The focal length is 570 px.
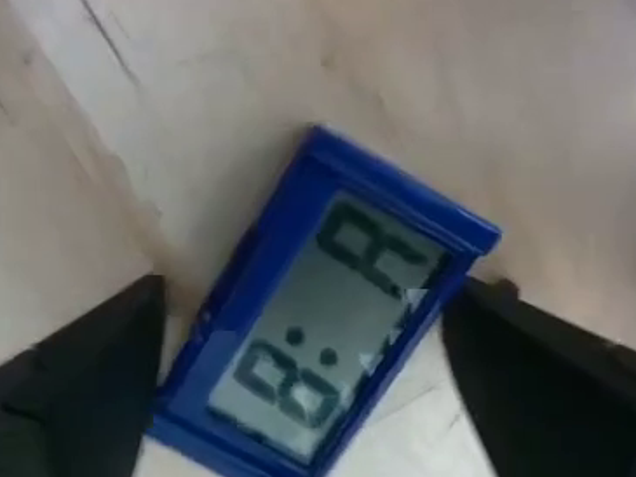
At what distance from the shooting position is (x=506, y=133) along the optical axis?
106 mm

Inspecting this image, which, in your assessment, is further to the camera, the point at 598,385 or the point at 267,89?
the point at 267,89

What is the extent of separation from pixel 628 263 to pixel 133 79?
98mm

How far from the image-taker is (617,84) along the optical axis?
104mm

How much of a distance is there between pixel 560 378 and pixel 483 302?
0.83 inches

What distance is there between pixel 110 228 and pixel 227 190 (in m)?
0.023

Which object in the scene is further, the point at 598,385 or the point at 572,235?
the point at 572,235

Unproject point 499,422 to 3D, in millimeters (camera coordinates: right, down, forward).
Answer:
(27, 28, 91)

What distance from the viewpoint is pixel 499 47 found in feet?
0.332

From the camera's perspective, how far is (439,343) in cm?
11.6

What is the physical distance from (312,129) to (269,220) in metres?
0.016

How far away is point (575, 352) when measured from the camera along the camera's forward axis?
0.078 m

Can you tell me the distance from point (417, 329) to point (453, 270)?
0.012 metres

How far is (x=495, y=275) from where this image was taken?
0.371ft

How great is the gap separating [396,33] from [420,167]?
0.024 metres

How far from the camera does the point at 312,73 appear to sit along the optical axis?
10.0 cm

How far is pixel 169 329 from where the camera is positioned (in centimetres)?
11.1

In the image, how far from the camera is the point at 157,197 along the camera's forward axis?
0.105 metres

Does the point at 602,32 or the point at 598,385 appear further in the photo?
the point at 602,32

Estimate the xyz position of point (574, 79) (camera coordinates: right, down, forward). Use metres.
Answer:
(0.045, -0.028, 0.104)

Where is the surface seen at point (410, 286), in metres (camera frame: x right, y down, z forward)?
(0.015, 0.008, 0.098)
